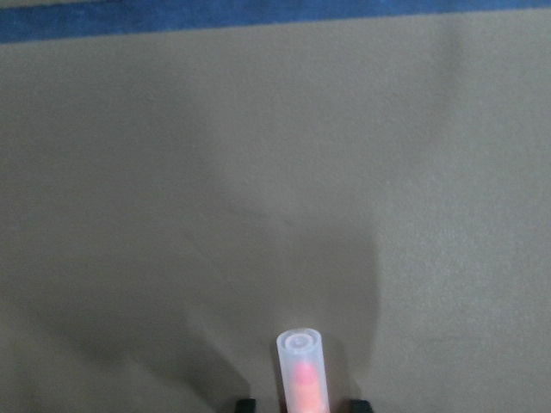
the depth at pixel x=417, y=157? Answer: approximately 5.2 inches
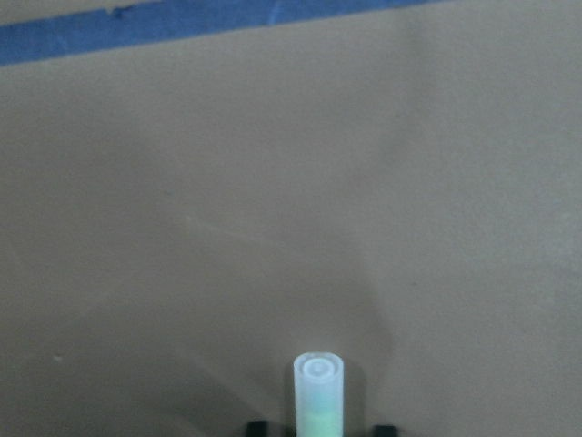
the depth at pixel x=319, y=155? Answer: approximately 4.8 inches
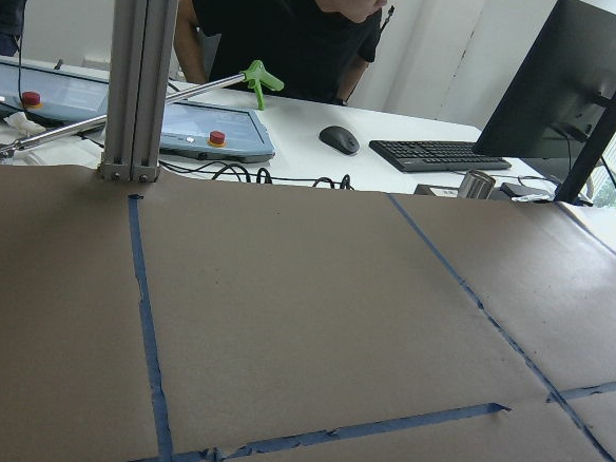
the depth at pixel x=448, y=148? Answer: approximately 53.2 inches
